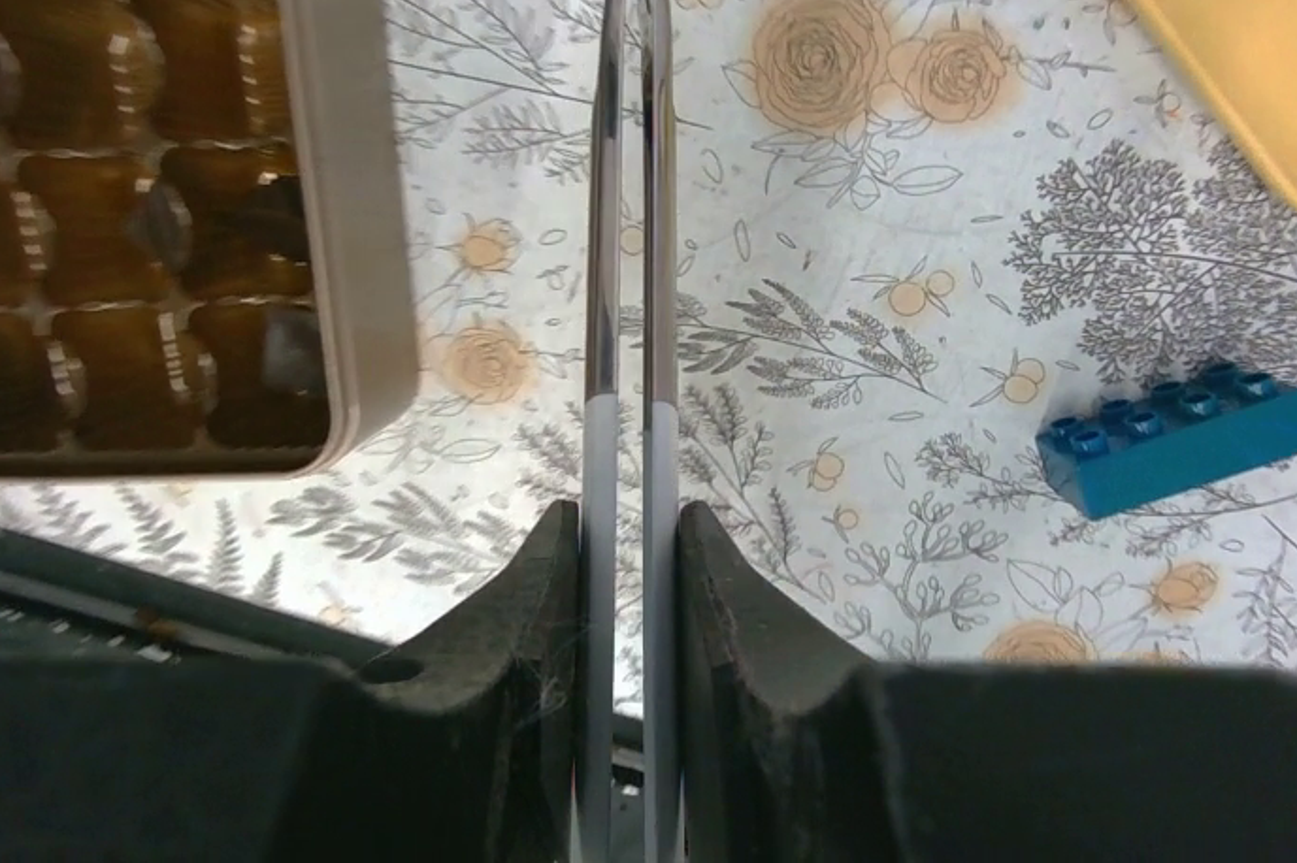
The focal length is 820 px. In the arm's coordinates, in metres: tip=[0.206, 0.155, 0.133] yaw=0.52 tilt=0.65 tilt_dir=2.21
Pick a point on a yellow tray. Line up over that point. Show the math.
Yellow tray: pixel (1290, 34)
Going straight down, the gripper lands at: (669, 388)
Error right in the picture: about 0.176 m
Error up in the picture: about 0.106 m
Picture right, in the arm's axes = (cos(yaw), sin(yaw)) = (cos(0.52), sin(0.52)) = (0.868, 0.497)
Picture up, in the arm's axes = (-sin(yaw), cos(yaw)) = (-0.497, 0.868)
Move = error right * picture right + error up * picture up = 0.176 * (0.868, 0.497) + 0.106 * (-0.497, 0.868) = (0.100, 0.179) m
New position = tip + move = (0.206, 0.155) + (0.100, 0.179) = (0.306, 0.334) m
Distance to move = sqrt(0.100^2 + 0.179^2) = 0.205 m
Lined up before moving (within 0.02 m)? 0.205 >= 0.02, so no
